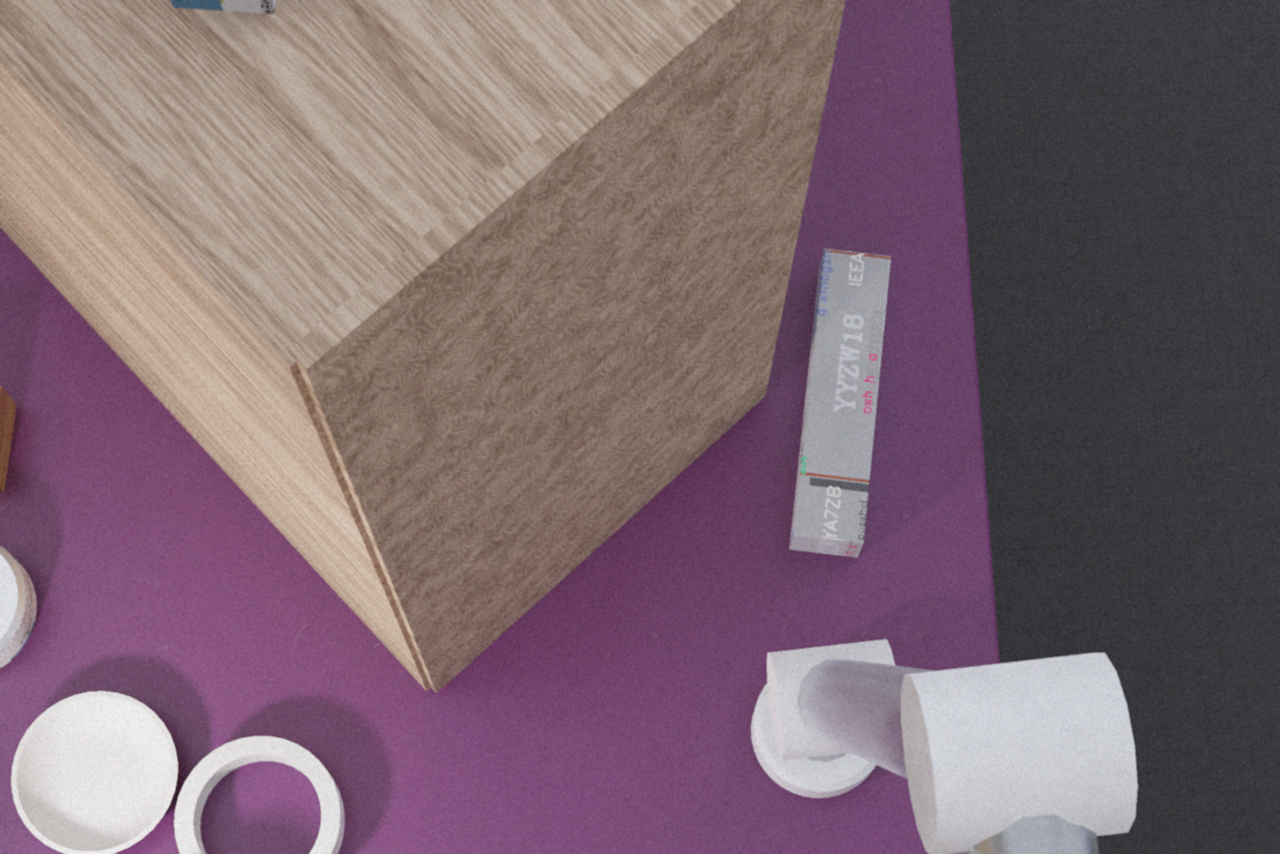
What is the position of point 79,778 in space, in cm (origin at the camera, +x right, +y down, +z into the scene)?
(-33.8, 21.2, 136.6)

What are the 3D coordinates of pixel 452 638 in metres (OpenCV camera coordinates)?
(-0.108, 0.122, 1.305)

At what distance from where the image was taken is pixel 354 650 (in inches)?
54.92

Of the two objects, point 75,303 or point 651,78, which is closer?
point 651,78

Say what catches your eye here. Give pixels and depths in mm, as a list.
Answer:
- box (840, 404): 1406 mm

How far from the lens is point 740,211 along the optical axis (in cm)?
106.9

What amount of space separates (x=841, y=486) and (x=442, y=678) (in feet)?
0.886

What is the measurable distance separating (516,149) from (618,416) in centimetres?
38.2

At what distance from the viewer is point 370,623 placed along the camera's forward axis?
136.1 cm

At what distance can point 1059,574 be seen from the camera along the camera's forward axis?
2268 mm

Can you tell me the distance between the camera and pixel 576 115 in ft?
2.729

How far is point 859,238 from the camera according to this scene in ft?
4.856

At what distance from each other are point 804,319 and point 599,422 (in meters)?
0.321

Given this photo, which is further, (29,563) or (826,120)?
(826,120)

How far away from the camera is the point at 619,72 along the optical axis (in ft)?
2.747

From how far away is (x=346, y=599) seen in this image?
137.8 centimetres

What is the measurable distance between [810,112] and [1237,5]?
1.572 m
